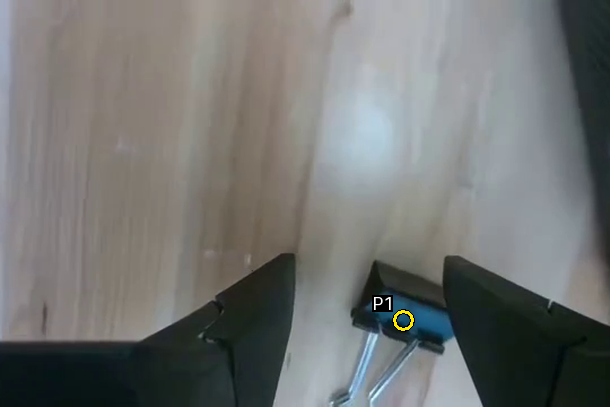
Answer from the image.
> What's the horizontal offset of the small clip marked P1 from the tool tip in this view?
right: 0.010 m
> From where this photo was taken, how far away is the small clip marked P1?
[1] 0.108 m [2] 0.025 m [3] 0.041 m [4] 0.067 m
[1] 0.108 m
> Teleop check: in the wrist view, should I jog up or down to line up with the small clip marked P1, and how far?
down: 0.014 m
